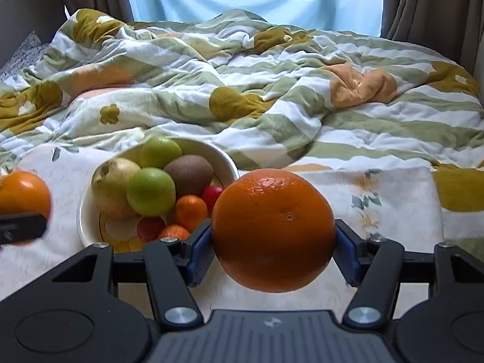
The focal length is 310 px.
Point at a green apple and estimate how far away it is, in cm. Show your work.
Location: (152, 191)
Edge pixels: (151, 167), (151, 216)
Size in the image = 216 - 167 = 49 px
Actual size ≈ 4.9 cm
Depth = focal length · actual size / size in the image = 310 · 4.9 / 49 = 31.0 cm
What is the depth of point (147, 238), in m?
0.30
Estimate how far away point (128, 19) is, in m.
1.41
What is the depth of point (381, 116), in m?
0.79
